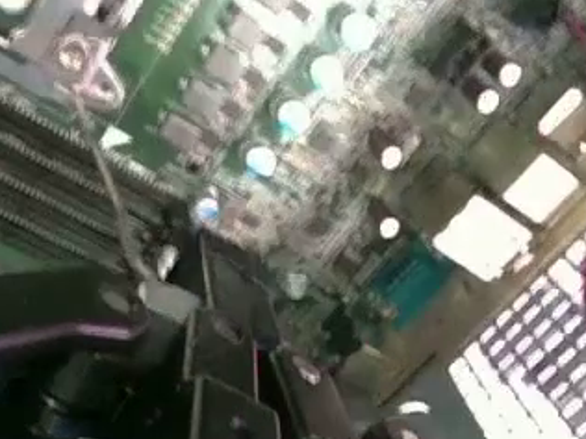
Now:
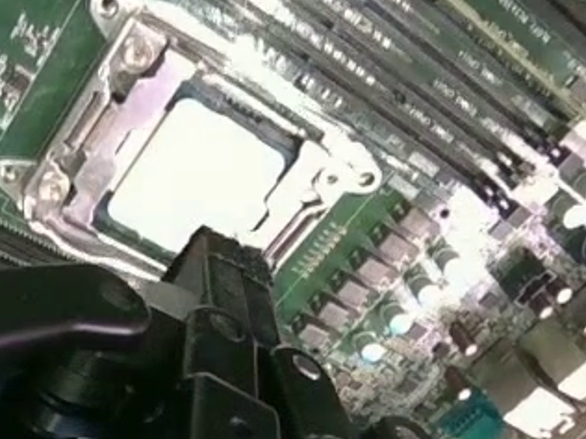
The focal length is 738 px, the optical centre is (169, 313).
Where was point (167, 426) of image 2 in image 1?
on the gripper
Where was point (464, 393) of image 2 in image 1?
[388, 225]
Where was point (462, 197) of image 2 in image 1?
out of view
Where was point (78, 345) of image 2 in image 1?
on the gripper
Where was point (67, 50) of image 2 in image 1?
out of view
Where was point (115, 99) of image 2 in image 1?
out of view
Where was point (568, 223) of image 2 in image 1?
out of view
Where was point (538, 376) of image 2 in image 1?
[480, 189]
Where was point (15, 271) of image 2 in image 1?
on the gripper
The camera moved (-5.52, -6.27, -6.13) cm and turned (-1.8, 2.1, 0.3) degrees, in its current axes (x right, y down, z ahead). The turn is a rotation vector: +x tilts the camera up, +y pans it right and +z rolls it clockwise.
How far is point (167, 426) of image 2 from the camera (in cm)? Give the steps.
Same point in image 1: it moves with the camera, so can't triangulate
Depth ≈ 9.9 cm
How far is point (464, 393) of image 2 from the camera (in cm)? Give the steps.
Same point in image 1: (388, 225)
Lens distortion: small
Without the rotation = (388, 225) rotated by (1.8, -2.1, -0.3) degrees = (359, 201)
Disparity in y = 201 − 393 = -192 px
Pixels from centre = 201 − 313 = -112 px
Depth = (focal length × move down − pixels from centre × move ahead) / disparity = (738 × (-6.27) − (-112) × (-6.13)) / (-192) = (-4627.26 − 686.56) / (-192) = -5313.82 / (-192) = 27.7 cm
